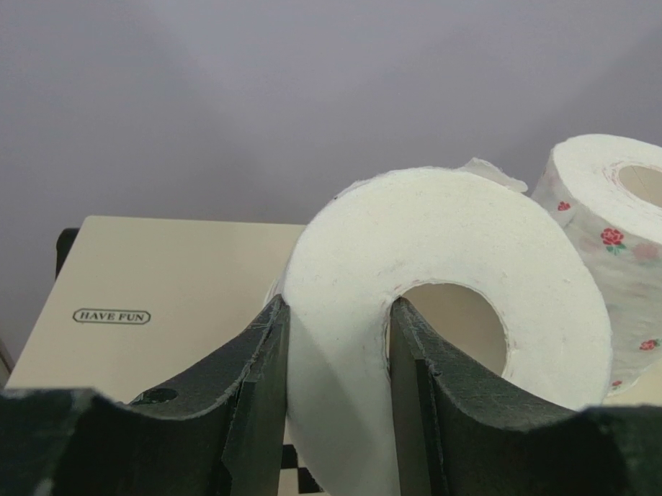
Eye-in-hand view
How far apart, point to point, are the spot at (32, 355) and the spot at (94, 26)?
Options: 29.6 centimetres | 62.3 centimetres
29.6 centimetres
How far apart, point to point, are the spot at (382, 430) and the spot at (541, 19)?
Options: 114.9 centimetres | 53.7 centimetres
53.7 centimetres
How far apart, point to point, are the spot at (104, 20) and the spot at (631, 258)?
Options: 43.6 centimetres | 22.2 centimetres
43.6 centimetres
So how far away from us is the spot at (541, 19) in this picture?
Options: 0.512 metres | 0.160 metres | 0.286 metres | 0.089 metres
0.512 metres
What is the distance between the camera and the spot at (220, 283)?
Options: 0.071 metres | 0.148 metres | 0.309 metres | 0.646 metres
0.309 metres
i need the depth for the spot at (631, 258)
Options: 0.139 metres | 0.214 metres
0.214 metres
